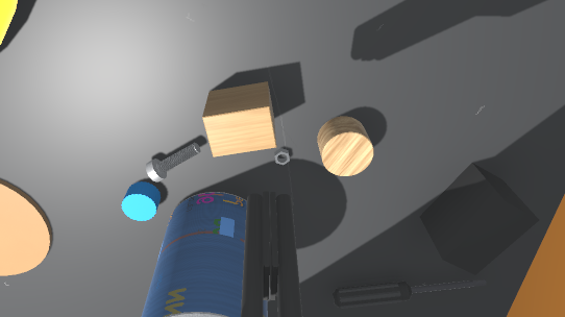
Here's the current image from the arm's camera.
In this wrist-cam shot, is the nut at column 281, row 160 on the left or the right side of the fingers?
right
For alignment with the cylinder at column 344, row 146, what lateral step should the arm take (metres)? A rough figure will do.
0.05 right
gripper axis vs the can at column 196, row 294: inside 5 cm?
No.
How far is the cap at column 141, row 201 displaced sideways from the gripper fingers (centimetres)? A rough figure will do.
9 left
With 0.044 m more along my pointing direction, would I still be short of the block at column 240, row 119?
Yes.
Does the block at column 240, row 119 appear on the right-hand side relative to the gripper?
No.
